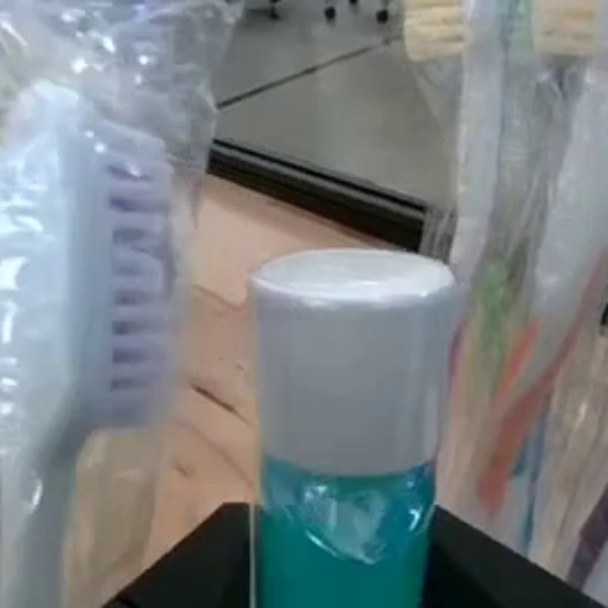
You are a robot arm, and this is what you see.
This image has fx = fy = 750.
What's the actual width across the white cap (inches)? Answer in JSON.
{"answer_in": 0.8}
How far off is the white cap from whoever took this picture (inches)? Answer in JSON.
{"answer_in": 2.9}
